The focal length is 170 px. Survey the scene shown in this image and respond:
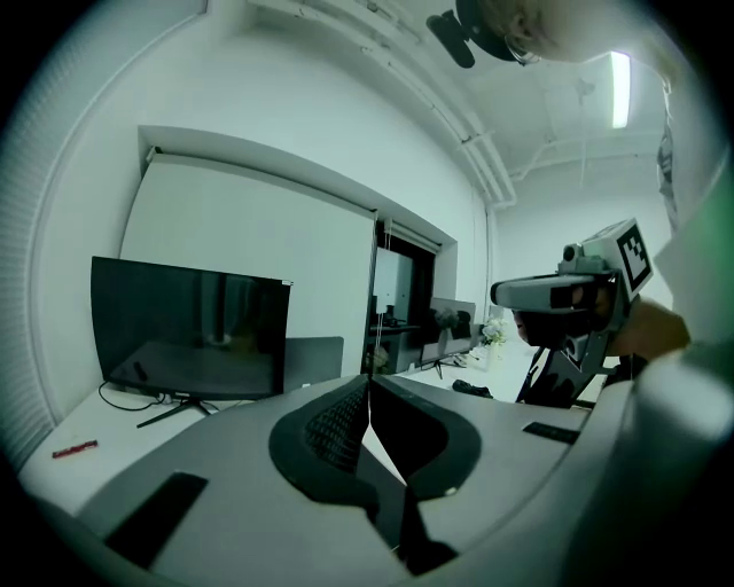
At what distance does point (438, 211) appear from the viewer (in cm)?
136.4

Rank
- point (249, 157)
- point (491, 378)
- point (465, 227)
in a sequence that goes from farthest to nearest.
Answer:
point (465, 227) > point (491, 378) > point (249, 157)

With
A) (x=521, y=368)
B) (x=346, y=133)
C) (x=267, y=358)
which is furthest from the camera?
(x=521, y=368)

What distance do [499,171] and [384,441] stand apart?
8.950ft

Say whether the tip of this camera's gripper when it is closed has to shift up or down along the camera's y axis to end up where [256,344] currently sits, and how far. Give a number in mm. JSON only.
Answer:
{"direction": "down", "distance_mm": 96}

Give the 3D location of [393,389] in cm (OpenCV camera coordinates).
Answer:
(1.4, 5.3, 8.6)

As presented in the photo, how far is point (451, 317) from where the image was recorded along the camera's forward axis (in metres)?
1.075

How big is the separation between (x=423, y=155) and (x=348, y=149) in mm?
846

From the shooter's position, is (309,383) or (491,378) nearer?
(309,383)

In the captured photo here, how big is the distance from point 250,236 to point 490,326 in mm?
1508

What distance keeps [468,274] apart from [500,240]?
1.377m

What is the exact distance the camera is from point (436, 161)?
1.379 meters

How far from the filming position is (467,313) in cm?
120.5

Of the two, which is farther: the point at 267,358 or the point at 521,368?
the point at 521,368

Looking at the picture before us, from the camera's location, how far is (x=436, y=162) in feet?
4.525

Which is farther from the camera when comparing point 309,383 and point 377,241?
point 377,241

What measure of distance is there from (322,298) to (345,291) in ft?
0.489

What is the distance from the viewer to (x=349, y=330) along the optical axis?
104.1 centimetres

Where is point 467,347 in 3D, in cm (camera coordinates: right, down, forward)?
(82.2, 46.3, 128.7)

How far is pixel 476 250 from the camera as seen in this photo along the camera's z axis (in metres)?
1.947

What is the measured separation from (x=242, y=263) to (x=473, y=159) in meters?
2.437

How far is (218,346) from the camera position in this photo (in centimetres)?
37.8

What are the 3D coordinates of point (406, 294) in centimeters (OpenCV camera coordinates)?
(35.9, 1.7, 159.1)

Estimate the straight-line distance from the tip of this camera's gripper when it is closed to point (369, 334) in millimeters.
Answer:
1208

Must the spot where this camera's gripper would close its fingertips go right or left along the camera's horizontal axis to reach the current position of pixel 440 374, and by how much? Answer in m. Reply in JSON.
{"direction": "right", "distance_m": 0.452}

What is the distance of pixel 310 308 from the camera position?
888mm

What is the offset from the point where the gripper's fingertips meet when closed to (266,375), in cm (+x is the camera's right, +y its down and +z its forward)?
(-31.6, 20.0, 34.4)
